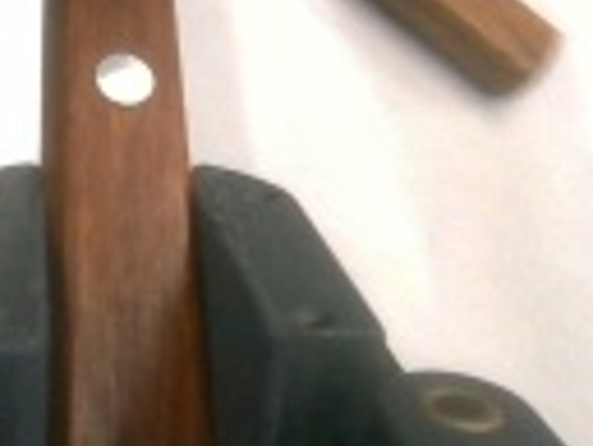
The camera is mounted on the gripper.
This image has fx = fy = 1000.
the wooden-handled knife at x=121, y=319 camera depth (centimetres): 9
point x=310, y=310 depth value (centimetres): 8
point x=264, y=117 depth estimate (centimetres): 19
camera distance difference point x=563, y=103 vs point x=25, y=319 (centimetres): 14
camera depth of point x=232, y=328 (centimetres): 8
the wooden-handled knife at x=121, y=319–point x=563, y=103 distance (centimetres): 15
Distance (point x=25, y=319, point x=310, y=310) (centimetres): 2
